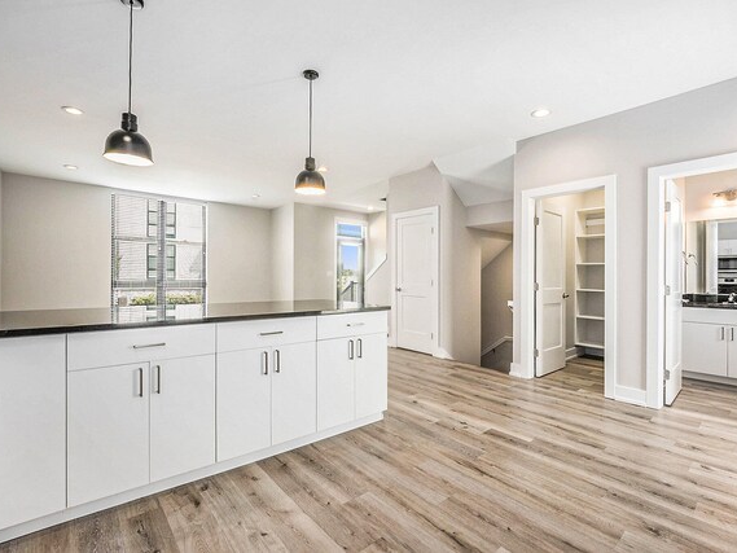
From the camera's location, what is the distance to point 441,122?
3728 mm

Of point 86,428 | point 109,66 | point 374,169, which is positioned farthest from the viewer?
point 374,169

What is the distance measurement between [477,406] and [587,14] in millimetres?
2914

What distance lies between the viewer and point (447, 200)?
206 inches

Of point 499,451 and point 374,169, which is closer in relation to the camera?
point 499,451

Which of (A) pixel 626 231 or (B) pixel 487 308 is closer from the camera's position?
(A) pixel 626 231

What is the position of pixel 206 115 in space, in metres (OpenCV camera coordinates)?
(-1.53, -1.53, 3.64)

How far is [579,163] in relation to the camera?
3.72 metres

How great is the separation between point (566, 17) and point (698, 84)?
1.64 meters

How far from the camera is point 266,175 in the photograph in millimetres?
5795

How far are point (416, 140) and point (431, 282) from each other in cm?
200

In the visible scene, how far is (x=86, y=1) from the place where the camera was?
6.88 ft

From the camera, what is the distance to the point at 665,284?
3.28m

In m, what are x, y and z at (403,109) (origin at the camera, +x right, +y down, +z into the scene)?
(0.32, -1.52, 3.45)

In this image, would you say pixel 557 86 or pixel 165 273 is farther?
pixel 165 273

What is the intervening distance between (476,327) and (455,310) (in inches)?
24.8

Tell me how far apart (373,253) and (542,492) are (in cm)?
756

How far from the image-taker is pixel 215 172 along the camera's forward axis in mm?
5652

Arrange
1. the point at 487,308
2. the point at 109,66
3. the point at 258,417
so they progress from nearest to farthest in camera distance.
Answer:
the point at 258,417
the point at 109,66
the point at 487,308

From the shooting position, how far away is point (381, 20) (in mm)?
2231

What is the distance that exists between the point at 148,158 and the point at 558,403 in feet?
12.1

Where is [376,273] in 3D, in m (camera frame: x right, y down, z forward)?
(0.15, -0.05, 7.14)

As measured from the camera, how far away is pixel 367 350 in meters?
2.88
